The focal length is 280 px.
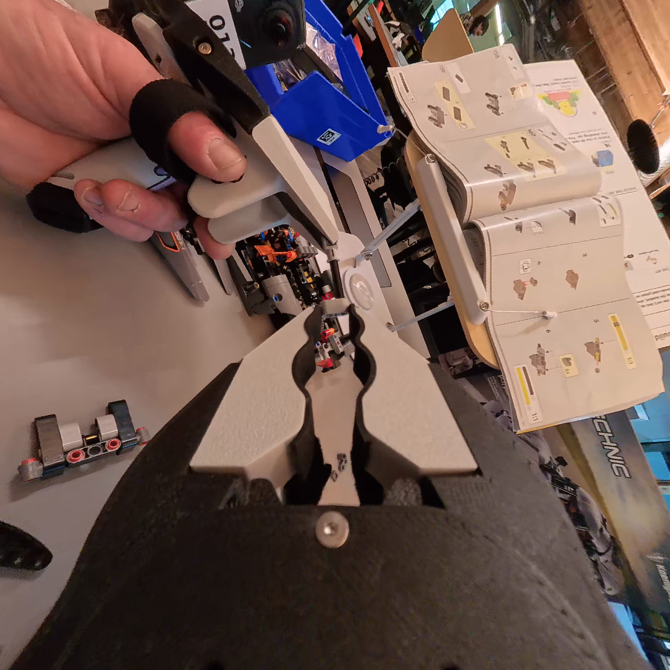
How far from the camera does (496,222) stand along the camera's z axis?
308mm

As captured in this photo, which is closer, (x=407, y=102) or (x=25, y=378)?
(x=25, y=378)

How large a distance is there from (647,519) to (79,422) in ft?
2.04

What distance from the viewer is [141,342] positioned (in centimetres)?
20.3

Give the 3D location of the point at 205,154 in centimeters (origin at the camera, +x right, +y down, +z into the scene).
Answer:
(-6.1, -8.5, 13.2)

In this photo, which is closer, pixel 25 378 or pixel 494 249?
pixel 25 378

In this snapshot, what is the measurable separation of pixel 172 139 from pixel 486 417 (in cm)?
17.1

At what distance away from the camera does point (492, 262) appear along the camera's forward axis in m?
0.31

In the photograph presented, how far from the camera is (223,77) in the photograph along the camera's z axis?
129 mm

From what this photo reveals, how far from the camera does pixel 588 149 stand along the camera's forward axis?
0.39 m

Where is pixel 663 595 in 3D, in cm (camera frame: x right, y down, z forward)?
(44.3, 35.2, 37.9)

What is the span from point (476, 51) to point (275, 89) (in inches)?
262.66

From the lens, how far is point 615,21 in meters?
4.20

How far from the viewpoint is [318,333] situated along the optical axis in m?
0.12

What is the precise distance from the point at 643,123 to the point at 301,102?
3024 millimetres

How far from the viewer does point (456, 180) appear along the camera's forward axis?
31.8 centimetres

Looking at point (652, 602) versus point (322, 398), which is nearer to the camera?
point (322, 398)
